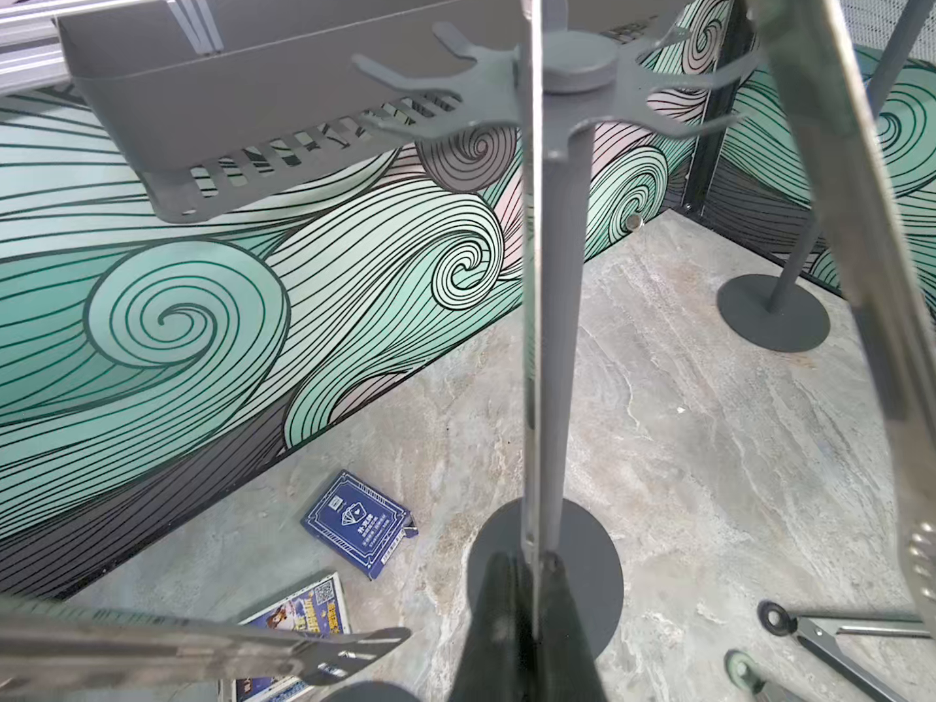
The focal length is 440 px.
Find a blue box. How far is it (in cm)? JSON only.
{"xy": [355, 518], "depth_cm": 42.6}
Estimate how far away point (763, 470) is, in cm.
46.2
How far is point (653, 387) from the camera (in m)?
0.537
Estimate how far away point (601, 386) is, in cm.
54.0
